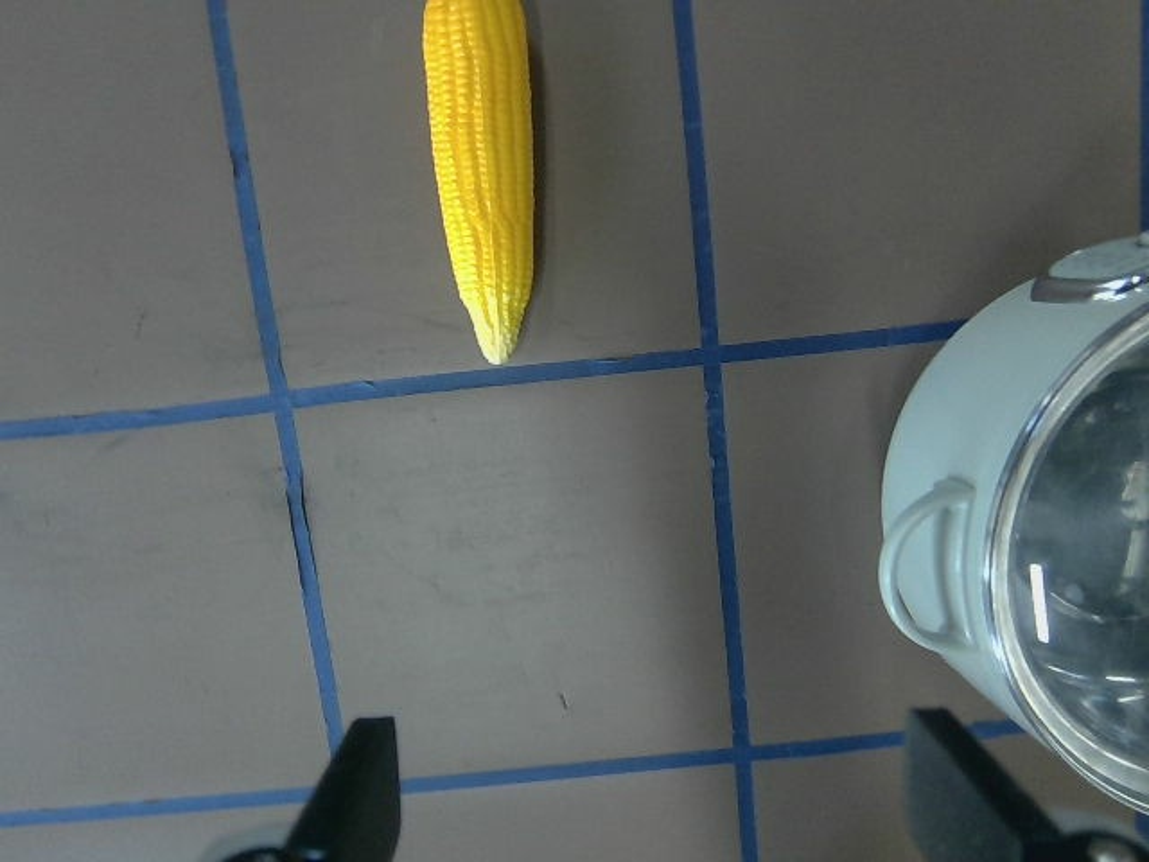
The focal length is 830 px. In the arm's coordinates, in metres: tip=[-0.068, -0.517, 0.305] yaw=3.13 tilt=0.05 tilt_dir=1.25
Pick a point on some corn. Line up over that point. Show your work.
Corn: pixel (473, 36)
Going straight down, the gripper lands at: (610, 451)
Gap right in the picture ≈ -0.064 m
Gap up in the picture ≈ 0.205 m
Picture right, in the arm's axes = (cos(yaw), sin(yaw)) = (cos(3.13), sin(3.13)) = (-1.000, 0.012)
Picture up, in the arm's axes = (-sin(yaw), cos(yaw)) = (-0.012, -1.000)
Move = gap right * picture right + gap up * picture up = -0.064 * (-1.000, 0.012) + 0.205 * (-0.012, -1.000) = (0.062, -0.206) m
Goal = tip + move = (-0.068, -0.517) + (0.062, -0.206) = (-0.006, -0.723) m
Length of the move = sqrt(0.062^2 + (-0.206)^2) = 0.215 m
Lined up before moving (within 0.02 m)? 0.215 >= 0.02, so no
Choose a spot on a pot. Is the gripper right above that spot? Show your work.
Pot: pixel (1015, 485)
Going straight down, the gripper lands at: (610, 451)
Gap right in the picture ≈ 0.156 m
Gap up in the picture ≈ 0.009 m (measured in the arm's xy plane; from this camera angle, the point appears below the landing spot)
Picture right, in the arm's axes = (cos(yaw), sin(yaw)) = (cos(3.13), sin(3.13)) = (-1.000, 0.012)
Picture up, in the arm's axes = (-sin(yaw), cos(yaw)) = (-0.012, -1.000)
Move = gap right * picture right + gap up * picture up = 0.156 * (-1.000, 0.012) + 0.009 * (-0.012, -1.000) = (-0.156, -0.007) m
Goal = tip + move = (-0.068, -0.517) + (-0.156, -0.007) = (-0.224, -0.524) m
Length of the move = sqrt((-0.156)^2 + (-0.007)^2) = 0.156 m
Lined up (within 0.02 m)? 0.156 >= 0.02, so no
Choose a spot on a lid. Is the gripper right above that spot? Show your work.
Lid: pixel (1070, 525)
Going straight down, the gripper lands at: (610, 451)
Gap right in the picture ≈ 0.237 m
Gap up in the picture ≈ -0.034 m
Picture right, in the arm's axes = (cos(yaw), sin(yaw)) = (cos(3.13), sin(3.13)) = (-1.000, 0.012)
Picture up, in the arm's axes = (-sin(yaw), cos(yaw)) = (-0.012, -1.000)
Move = gap right * picture right + gap up * picture up = 0.237 * (-1.000, 0.012) + (-0.034) * (-0.012, -1.000) = (-0.237, 0.037) m
Goal = tip + move = (-0.068, -0.517) + (-0.237, 0.037) = (-0.305, -0.480) m
Length of the move = sqrt((-0.237)^2 + 0.037^2) = 0.240 m
Lined up (within 0.02 m)? 0.240 >= 0.02, so no
